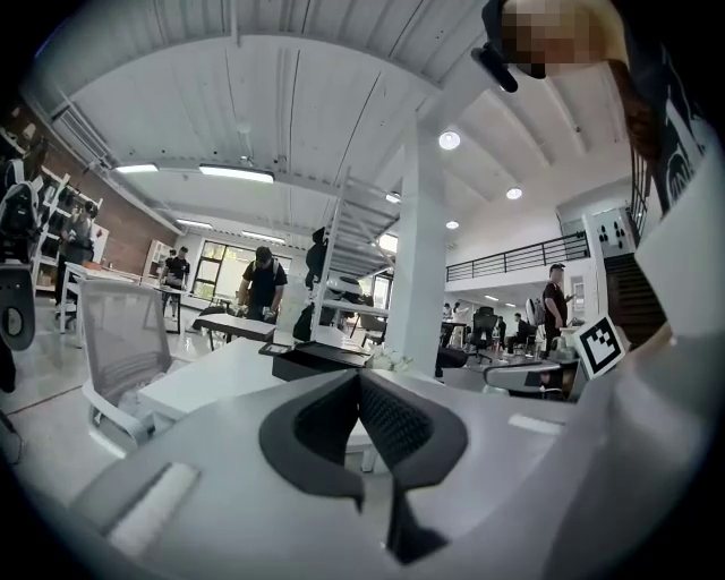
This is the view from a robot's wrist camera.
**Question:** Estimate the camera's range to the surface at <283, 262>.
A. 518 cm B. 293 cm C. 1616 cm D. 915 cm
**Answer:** A.

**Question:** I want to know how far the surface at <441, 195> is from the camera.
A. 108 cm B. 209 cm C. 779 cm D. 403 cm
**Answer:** A.

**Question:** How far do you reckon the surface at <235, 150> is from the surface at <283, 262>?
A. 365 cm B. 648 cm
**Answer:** A.

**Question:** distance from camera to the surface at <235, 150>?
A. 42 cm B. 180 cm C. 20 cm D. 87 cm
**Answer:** B.

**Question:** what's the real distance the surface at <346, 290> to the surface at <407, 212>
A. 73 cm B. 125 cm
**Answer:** A.

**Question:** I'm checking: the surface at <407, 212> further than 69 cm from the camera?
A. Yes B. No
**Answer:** A.

